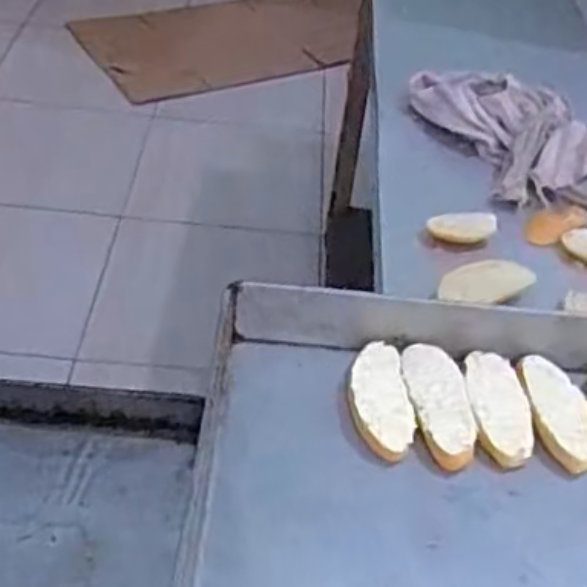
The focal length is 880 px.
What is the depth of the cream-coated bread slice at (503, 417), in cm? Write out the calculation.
Endpoints: (484, 351), (513, 468)
Real span ≈ 8.3 cm
Apparent span = √((513 - 484)² + (468 - 351)²) = 121 px
Depth = focal length · real span / apparent span = 880 · 8.3 / 121 = 60.4 cm
